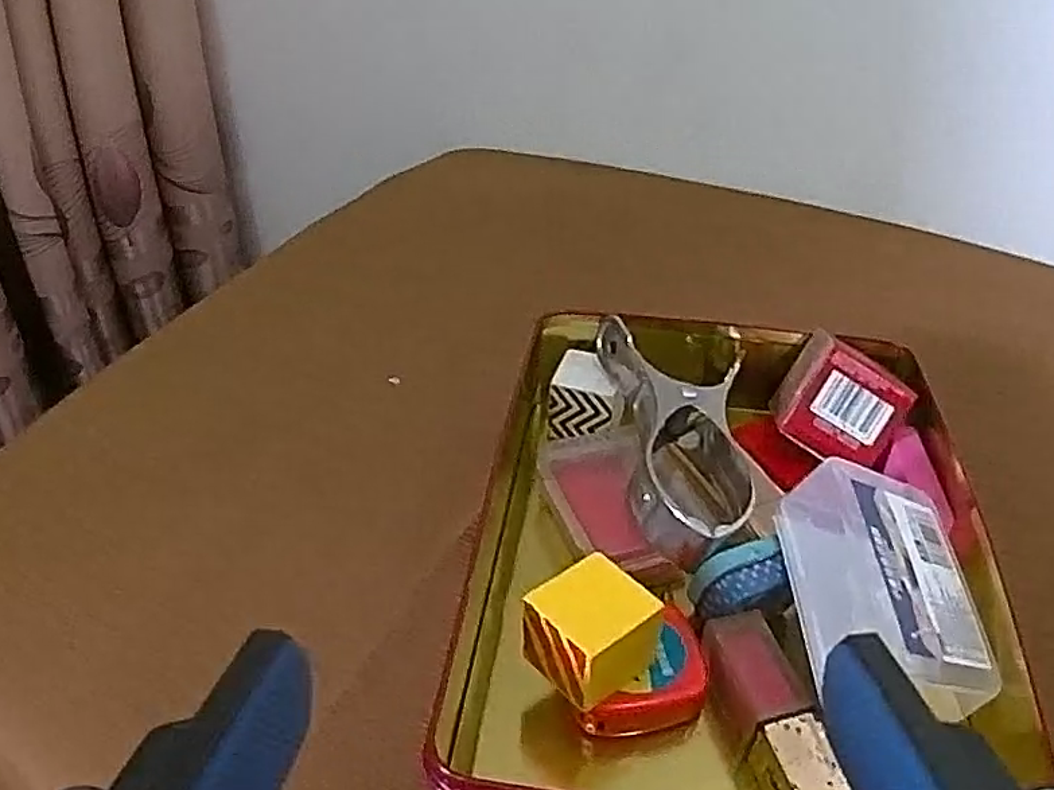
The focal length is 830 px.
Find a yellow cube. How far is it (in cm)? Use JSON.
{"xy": [590, 625], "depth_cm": 24.0}
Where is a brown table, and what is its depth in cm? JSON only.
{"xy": [201, 506], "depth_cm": 36.5}
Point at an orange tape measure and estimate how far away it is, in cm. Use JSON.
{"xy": [645, 688], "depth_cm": 25.5}
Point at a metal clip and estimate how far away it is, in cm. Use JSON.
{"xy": [687, 459], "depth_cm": 31.4}
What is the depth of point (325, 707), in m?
0.281
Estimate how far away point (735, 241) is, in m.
0.584
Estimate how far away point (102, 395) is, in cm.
43.7
